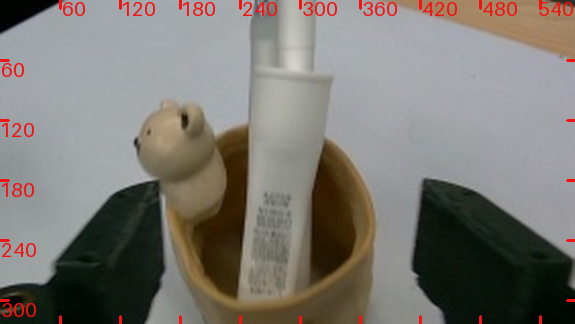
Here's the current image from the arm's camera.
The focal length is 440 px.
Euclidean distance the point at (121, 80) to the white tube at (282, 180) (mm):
235
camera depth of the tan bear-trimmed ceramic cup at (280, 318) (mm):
128
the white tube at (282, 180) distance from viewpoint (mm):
148
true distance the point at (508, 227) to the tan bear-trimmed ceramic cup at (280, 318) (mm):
72
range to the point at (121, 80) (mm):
334
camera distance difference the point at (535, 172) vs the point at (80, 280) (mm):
176
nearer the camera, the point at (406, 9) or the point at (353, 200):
point at (353, 200)
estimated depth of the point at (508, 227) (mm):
80
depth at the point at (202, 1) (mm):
401
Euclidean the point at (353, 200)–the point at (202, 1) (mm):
312
